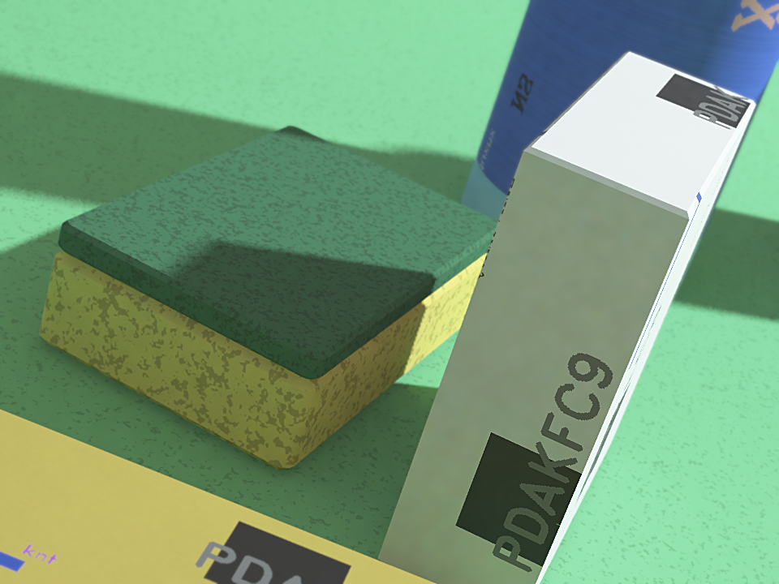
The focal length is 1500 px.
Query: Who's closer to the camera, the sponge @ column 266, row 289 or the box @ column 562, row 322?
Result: The box.
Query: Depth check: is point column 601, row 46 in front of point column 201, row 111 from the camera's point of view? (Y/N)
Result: Y.
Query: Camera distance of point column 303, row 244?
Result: 30.6 cm.
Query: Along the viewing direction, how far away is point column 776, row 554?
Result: 30.7 cm.
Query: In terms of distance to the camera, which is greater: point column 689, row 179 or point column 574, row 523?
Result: Point column 574, row 523.
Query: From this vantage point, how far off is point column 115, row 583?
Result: 18.4 cm.
